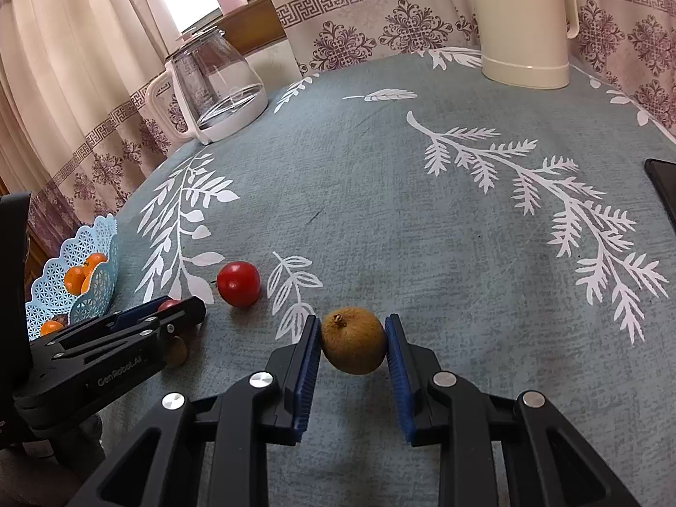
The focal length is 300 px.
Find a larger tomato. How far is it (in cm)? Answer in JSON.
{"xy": [239, 283], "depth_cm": 16.9}
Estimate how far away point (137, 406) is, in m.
0.144
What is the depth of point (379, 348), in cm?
10.6
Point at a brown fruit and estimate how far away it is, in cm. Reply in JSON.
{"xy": [354, 346], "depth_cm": 10.4}
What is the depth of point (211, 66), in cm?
38.7
